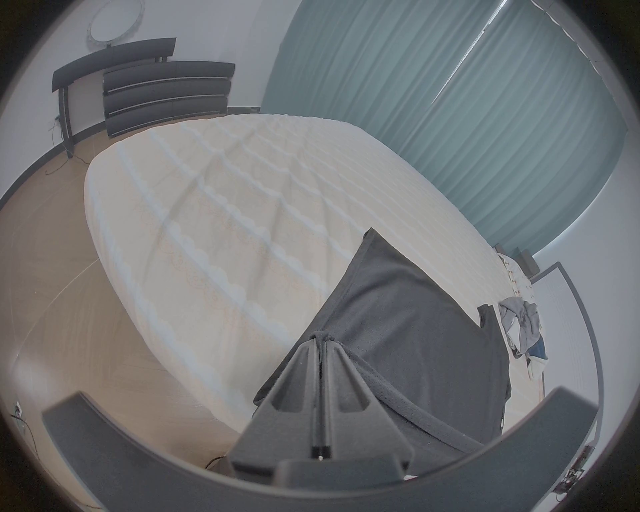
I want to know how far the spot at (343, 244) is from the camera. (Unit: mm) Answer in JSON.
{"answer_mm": 275}
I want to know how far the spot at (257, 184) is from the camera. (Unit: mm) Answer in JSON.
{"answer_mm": 272}
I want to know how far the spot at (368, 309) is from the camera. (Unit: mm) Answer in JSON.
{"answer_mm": 219}
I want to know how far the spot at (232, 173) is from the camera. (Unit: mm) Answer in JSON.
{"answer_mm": 262}
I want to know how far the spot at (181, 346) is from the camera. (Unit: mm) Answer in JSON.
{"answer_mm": 121}
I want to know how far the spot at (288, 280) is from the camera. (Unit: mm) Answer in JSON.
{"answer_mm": 201}
